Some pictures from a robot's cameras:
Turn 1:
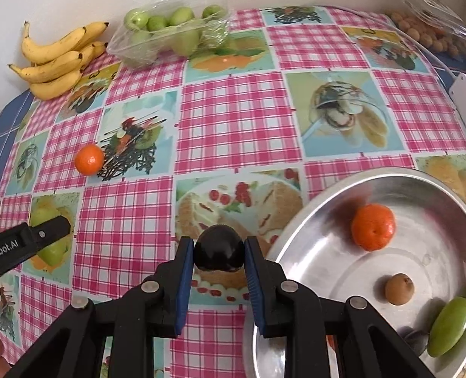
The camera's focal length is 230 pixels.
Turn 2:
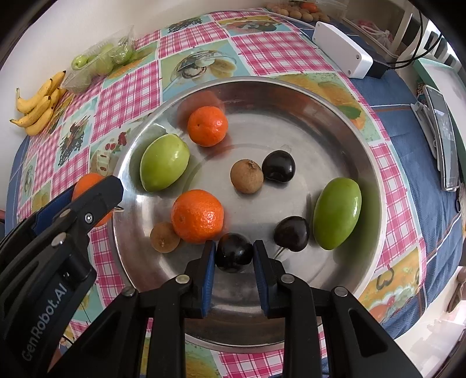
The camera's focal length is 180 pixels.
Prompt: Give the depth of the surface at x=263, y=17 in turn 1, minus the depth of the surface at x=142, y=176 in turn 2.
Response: 16.8 centimetres.

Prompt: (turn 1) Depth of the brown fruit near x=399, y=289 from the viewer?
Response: 13.0 centimetres.

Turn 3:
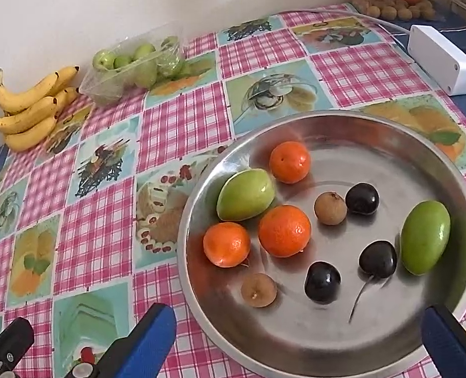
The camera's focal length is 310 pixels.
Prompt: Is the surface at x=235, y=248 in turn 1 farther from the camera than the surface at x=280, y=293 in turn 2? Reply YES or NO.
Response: YES.

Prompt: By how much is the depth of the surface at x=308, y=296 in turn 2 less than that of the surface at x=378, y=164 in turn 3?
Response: 19.3 centimetres.

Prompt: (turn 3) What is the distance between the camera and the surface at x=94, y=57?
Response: 48.0 centimetres.

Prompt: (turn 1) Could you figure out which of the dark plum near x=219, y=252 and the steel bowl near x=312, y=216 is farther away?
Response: The steel bowl.

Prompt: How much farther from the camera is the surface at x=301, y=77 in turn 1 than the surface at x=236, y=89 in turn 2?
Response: 9.4 centimetres.

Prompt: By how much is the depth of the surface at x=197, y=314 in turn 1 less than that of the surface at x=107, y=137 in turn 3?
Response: 25.3 centimetres.

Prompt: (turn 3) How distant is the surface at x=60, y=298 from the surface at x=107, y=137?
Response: 23.3 centimetres.

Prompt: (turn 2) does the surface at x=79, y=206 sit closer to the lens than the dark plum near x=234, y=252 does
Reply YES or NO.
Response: YES.

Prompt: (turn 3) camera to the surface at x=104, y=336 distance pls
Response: 24.6 centimetres.

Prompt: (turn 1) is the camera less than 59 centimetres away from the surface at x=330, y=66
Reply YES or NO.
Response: YES.

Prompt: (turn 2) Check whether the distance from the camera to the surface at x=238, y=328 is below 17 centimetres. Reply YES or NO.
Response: YES.

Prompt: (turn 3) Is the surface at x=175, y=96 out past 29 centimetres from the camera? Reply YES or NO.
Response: YES.

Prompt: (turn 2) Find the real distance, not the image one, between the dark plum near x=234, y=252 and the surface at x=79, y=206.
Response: 9.2 centimetres.

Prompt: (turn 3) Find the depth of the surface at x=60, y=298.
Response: 28.8 centimetres.

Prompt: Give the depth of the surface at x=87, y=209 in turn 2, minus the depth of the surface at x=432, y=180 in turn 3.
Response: -14.7 centimetres.

